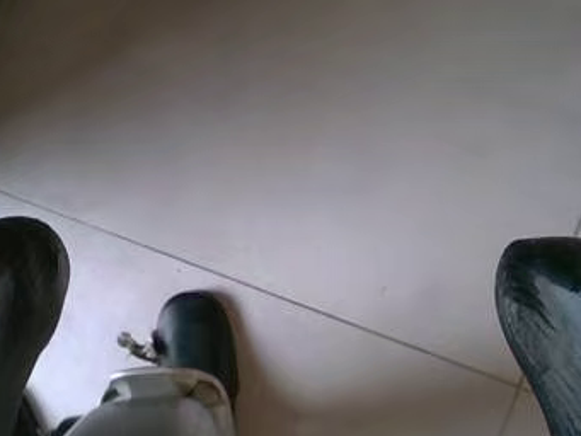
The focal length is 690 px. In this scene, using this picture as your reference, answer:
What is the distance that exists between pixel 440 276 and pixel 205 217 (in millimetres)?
211

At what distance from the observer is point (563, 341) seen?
86mm

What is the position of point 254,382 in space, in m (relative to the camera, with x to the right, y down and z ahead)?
(-0.033, 0.147, 0.620)

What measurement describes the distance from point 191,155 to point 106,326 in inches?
6.95

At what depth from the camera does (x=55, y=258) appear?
9.7 cm

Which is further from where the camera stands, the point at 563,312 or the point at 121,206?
the point at 121,206

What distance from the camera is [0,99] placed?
633 millimetres

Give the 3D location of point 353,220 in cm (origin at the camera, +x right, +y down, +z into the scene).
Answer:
(5.3, 0.2, 61.4)

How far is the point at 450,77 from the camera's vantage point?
615 mm

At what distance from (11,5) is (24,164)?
153 mm

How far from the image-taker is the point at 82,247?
628 mm

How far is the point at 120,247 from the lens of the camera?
24.65 inches

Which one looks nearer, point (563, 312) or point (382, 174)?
point (563, 312)

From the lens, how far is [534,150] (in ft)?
2.00

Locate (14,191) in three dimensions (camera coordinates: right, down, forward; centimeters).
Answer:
(-26.3, -2.5, 63.2)

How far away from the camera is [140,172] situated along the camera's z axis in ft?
2.05

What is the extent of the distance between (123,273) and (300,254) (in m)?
0.16

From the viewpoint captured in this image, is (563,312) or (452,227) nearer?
(563,312)

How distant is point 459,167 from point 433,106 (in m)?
0.06

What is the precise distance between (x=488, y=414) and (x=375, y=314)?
0.406 feet

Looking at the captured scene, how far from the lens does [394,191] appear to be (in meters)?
0.61
